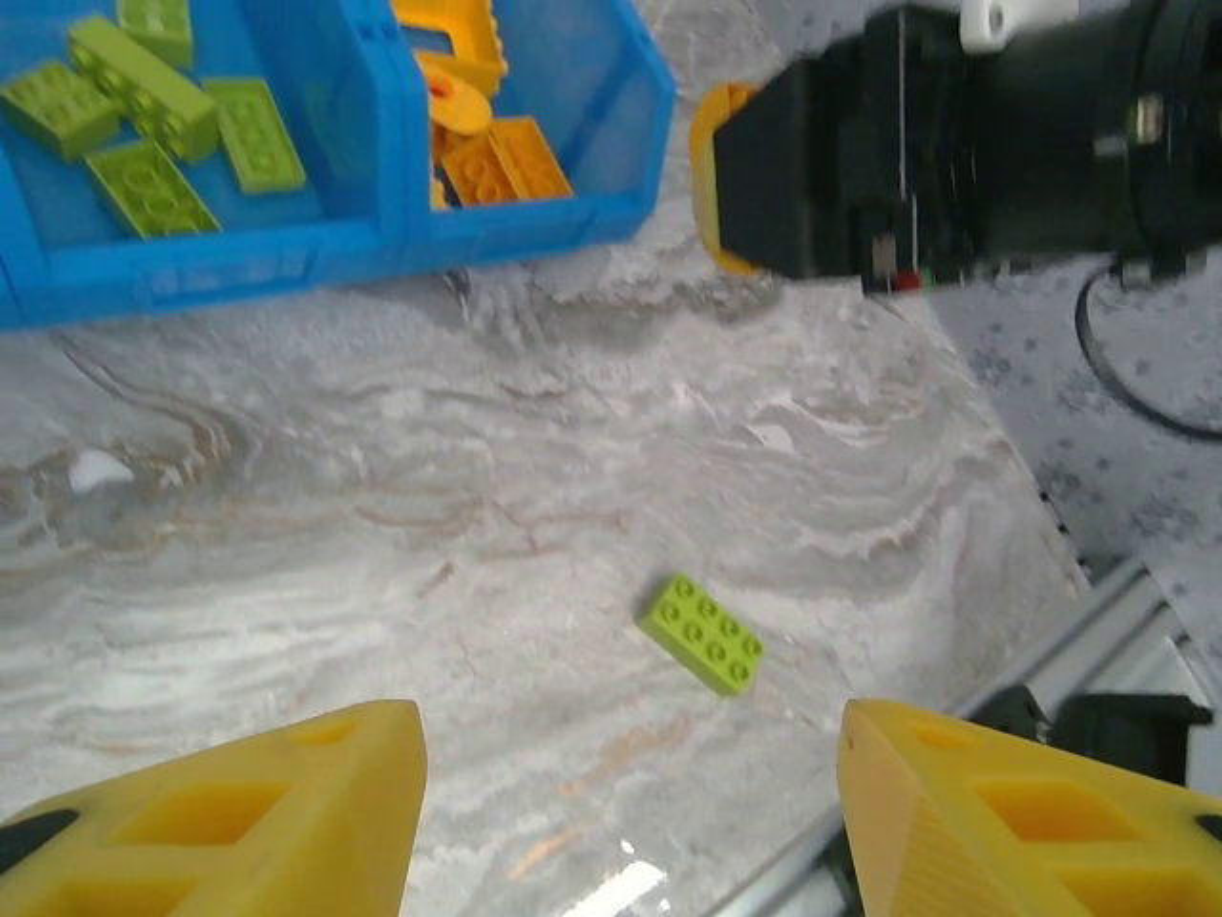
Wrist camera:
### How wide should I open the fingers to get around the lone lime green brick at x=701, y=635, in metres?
0.036 metres

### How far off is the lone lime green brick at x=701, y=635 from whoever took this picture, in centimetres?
38.1 centimetres

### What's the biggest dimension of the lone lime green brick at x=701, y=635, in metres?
0.067 metres

